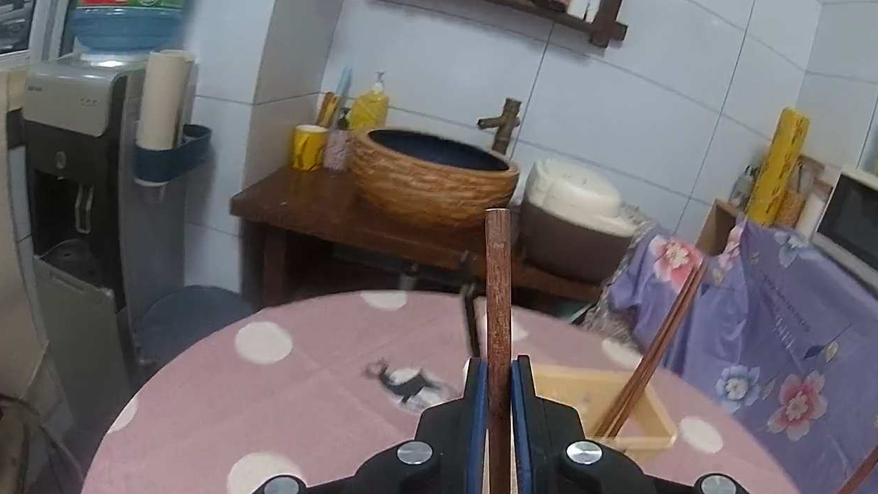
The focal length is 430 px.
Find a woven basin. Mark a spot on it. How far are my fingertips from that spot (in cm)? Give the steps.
Where the fingertips would meet: pixel (499, 372), depth ≈ 13.1 cm
Woven basin: pixel (426, 179), depth ≈ 79.7 cm
Forward = object depth − fingertip depth = 79.7 − 13.1 = 66.6 cm
Right of the fingertips ≈ -13.8 cm
Down from the fingertips ≈ -18.5 cm
Straight-line distance = √(forward² + right² + down²) = √(66.6² + (-13.8)² + (-18.5)²) = 70.5 cm
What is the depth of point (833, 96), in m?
0.995
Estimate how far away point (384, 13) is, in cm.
102.6
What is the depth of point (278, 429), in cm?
34.1
